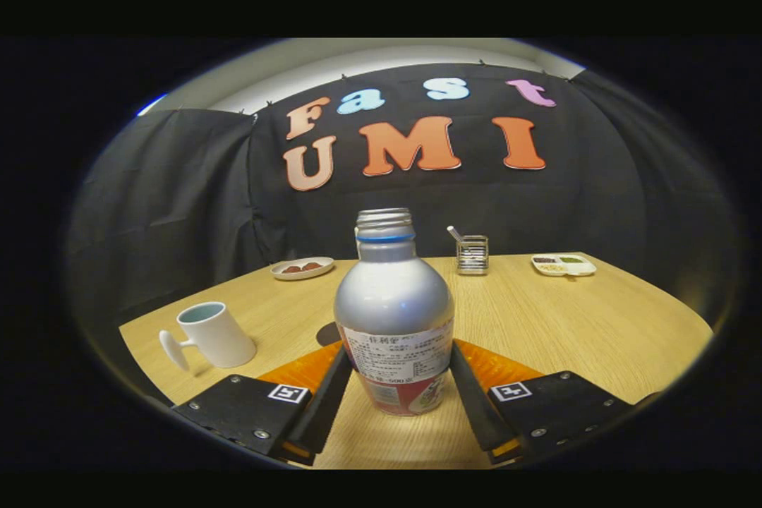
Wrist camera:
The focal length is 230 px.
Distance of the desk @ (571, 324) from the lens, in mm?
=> 248 mm
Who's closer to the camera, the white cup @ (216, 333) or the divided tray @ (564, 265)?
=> the white cup
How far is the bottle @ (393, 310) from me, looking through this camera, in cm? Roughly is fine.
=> 10 cm
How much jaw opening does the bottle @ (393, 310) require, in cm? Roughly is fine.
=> 6 cm
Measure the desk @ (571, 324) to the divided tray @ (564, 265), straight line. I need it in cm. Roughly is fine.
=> 32 cm
